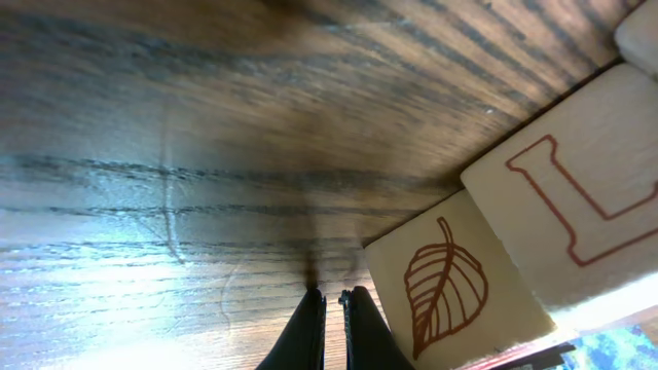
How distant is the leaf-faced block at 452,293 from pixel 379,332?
1.6 centimeters
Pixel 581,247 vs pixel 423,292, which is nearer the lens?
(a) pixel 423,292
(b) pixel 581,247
b
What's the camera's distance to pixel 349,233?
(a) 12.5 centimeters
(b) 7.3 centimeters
b
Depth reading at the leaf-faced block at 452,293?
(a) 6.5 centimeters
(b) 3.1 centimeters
a
